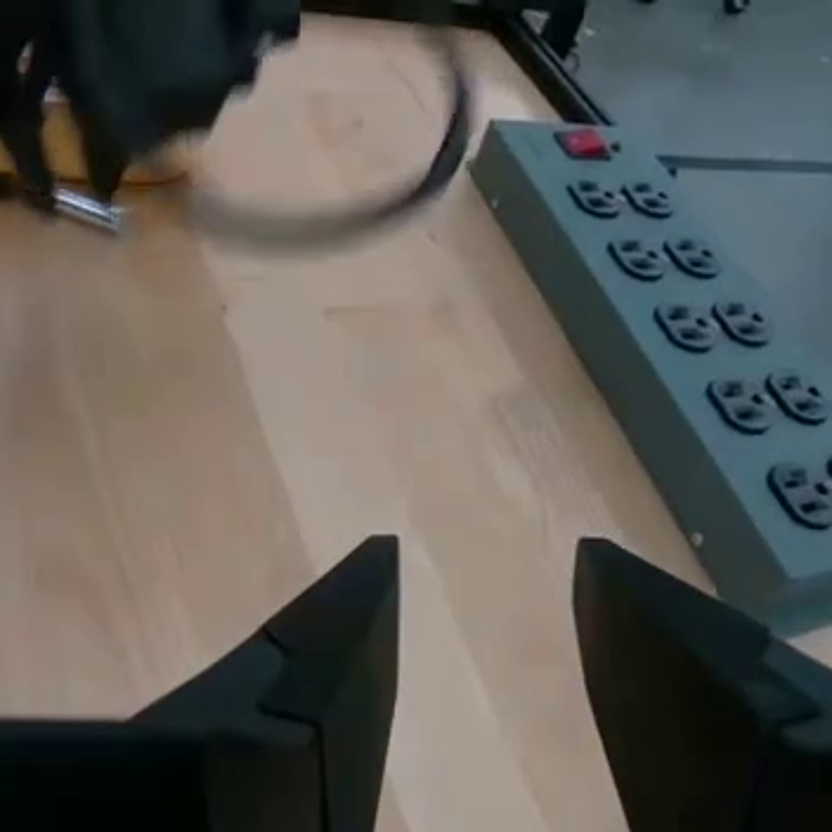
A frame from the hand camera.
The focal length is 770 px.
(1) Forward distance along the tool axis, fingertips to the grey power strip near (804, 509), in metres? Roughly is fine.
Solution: The grey power strip near (804, 509) is 0.20 m ahead.
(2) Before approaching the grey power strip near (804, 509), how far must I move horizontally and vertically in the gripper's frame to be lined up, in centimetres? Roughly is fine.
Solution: In gripper coordinates, pointing the fingers straight at the grey power strip near (804, 509) calls for a shift of 15 cm to the right and 9 cm down.
